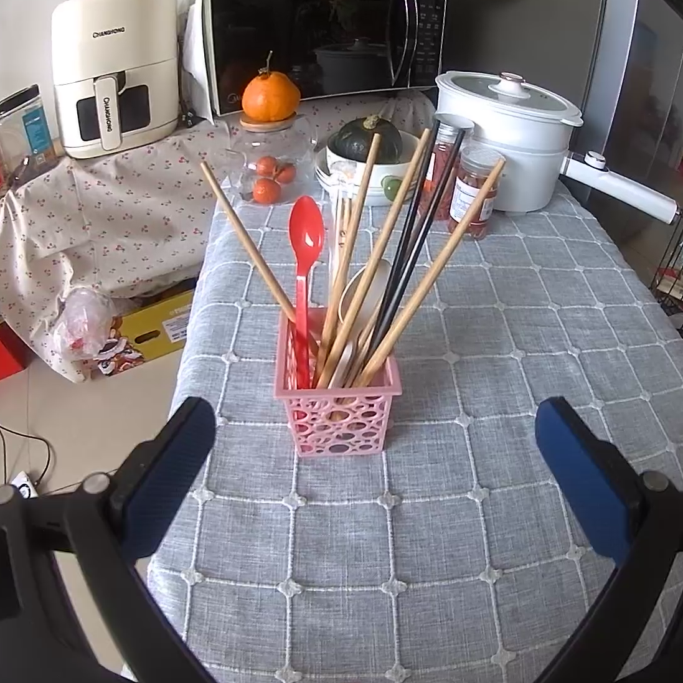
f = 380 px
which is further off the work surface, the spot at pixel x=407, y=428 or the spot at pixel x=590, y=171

spot at pixel x=590, y=171

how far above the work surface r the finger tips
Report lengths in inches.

6.9

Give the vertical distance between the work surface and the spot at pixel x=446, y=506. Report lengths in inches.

0.0

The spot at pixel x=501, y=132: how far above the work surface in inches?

5.5

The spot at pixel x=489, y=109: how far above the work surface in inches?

6.6

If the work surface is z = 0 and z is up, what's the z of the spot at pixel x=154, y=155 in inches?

2.8

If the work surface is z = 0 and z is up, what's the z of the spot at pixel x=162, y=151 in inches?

2.9

